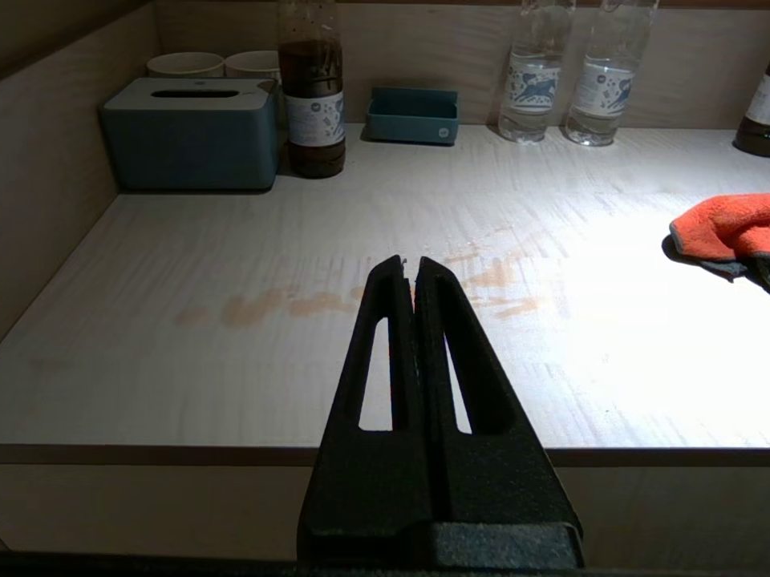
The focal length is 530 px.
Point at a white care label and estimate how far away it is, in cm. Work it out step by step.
Location: (314, 113)
Endpoints: (288, 121), (342, 118)
Apparent span = √((342 - 288)² + (121 - 118)²) = 54 px
Actual span ≈ 5.6 cm
Depth = focal length × actual span / apparent span = 530 × 5.6 / 54 = 55.0 cm
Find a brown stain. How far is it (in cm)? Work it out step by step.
Location: (245, 311)
Endpoints: (221, 313), (282, 304)
Apparent span = √((282 - 221)² + (313 - 304)²) = 62 px
Actual span ≈ 4.7 cm
Depth = focal length × actual span / apparent span = 530 × 4.7 / 62 = 40.2 cm
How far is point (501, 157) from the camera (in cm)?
64.2
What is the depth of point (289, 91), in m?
0.53
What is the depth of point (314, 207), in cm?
53.0
